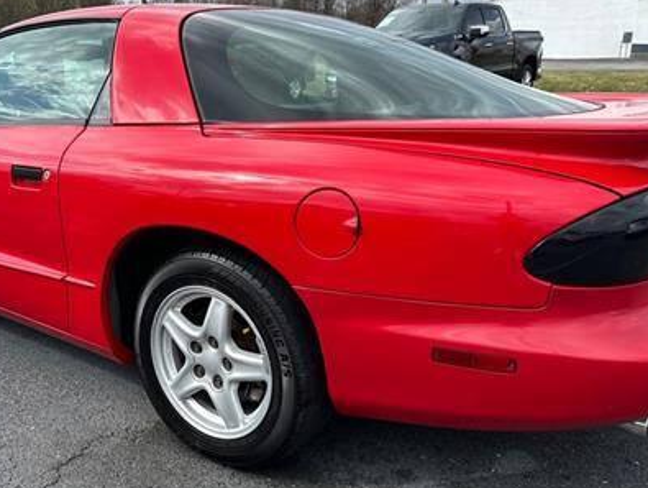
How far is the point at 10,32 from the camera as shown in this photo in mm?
3110

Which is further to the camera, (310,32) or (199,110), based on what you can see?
(310,32)

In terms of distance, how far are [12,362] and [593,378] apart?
7.70 feet

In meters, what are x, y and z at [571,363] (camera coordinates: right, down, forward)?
(0.58, 0.28, 1.87)

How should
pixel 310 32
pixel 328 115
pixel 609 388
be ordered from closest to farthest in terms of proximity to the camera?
pixel 609 388 → pixel 328 115 → pixel 310 32

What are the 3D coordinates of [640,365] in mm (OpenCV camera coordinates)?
(734, 285, 1865)

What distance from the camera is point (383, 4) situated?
2270 inches

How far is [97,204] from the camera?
2461 millimetres

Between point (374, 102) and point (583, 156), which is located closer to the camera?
point (583, 156)

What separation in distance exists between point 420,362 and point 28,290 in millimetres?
1573

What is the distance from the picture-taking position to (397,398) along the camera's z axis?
2083 millimetres

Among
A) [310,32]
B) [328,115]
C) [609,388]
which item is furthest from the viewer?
[310,32]

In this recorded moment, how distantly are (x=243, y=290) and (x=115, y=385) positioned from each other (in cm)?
109

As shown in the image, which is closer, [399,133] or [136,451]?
[399,133]

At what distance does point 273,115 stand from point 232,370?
2.58 feet

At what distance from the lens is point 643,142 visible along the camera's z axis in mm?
1962

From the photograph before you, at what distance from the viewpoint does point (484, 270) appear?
1.90 m

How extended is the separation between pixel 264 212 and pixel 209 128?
0.41 metres

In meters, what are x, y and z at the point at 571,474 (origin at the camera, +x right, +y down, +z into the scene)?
(0.76, 0.71, 2.44)

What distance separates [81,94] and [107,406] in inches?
45.6

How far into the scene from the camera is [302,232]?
2.05 meters

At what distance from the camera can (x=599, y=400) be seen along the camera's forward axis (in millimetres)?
1908

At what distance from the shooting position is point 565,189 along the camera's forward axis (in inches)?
74.6
